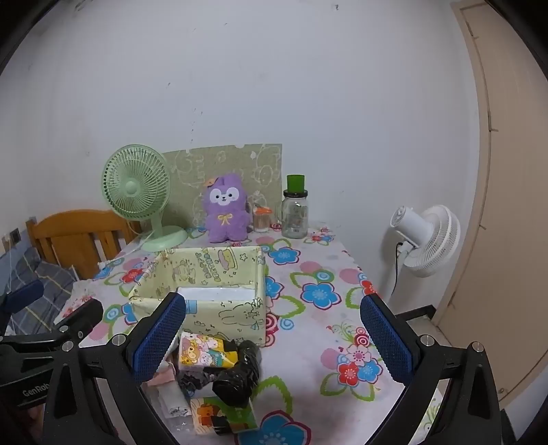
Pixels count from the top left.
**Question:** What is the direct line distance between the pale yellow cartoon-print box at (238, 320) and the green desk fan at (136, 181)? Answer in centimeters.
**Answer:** 43.9 cm

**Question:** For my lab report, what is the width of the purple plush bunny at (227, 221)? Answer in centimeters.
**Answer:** 12.7 cm

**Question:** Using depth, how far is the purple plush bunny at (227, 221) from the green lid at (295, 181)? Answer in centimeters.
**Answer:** 22.9 cm

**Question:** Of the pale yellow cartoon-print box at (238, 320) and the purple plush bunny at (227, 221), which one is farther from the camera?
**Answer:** the purple plush bunny

